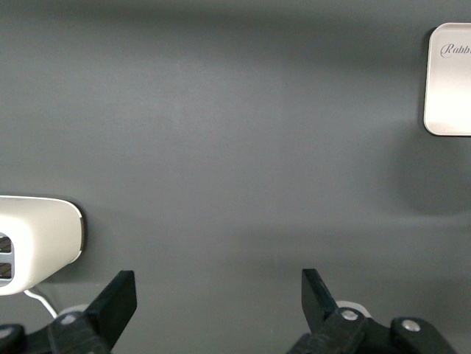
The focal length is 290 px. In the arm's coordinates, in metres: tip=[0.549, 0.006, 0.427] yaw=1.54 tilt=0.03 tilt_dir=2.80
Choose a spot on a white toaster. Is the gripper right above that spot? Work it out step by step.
White toaster: at (36, 240)
Spot straight below the gripper: (231, 197)
Gap right in the picture ≈ -0.304 m
Gap up in the picture ≈ -0.042 m
Picture right, in the arm's axes = (cos(yaw), sin(yaw)) = (cos(1.54), sin(1.54)) = (0.031, 1.000)
Picture up, in the arm's axes = (-sin(yaw), cos(yaw)) = (-1.000, 0.031)
Move = gap right × picture right + gap up × picture up = -0.304 × (0.031, 1.000) + (-0.042) × (-1.000, 0.031) = (0.033, -0.305) m
Goal = tip + move = (0.549, 0.006) + (0.033, -0.305) = (0.582, -0.299) m
Length of the move = √(0.033² + (-0.305)²) = 0.307 m
Lined up (within 0.02 m)? 0.307 ≥ 0.02, so no
